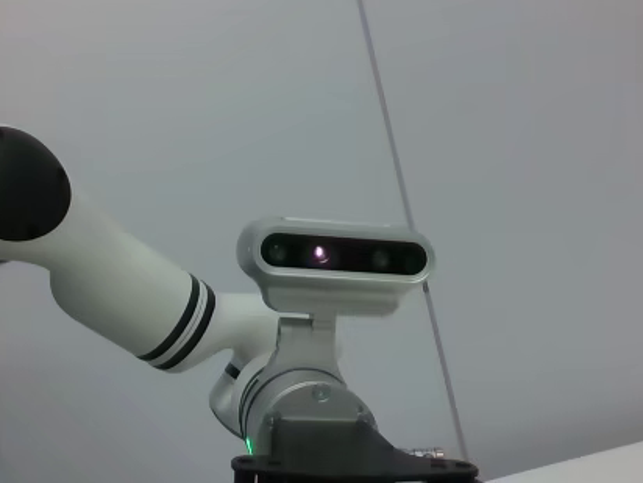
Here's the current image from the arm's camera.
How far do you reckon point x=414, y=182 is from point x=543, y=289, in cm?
16.5 cm.
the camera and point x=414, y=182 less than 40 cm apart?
No.
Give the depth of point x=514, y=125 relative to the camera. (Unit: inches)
35.6 in.
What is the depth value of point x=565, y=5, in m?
0.904 m.
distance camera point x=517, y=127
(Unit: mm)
905 mm.
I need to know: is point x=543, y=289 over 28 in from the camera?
Yes.
